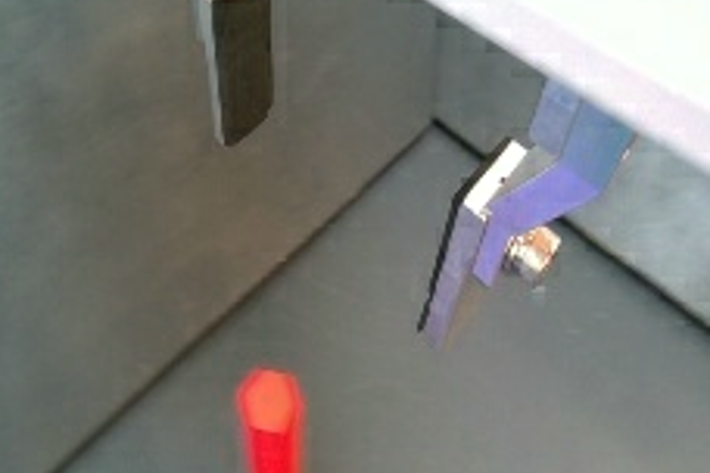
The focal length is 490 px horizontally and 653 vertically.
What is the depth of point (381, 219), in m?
0.382
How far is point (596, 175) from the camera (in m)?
0.089
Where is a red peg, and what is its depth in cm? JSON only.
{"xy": [272, 406], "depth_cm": 19.2}
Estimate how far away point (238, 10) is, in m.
0.120
